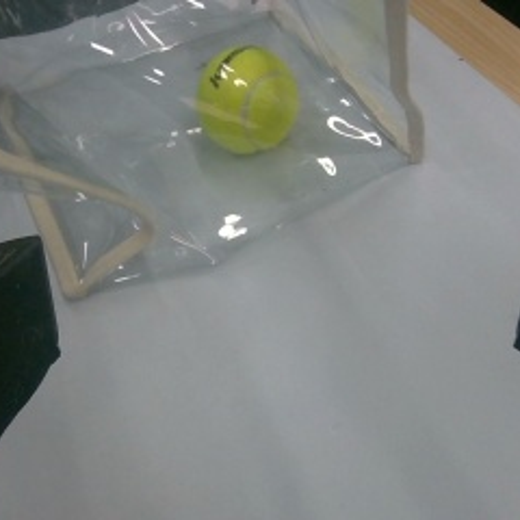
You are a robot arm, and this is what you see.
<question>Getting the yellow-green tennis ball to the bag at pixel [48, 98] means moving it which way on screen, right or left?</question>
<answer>left</answer>
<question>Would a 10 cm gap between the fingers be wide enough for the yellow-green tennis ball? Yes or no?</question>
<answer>yes</answer>
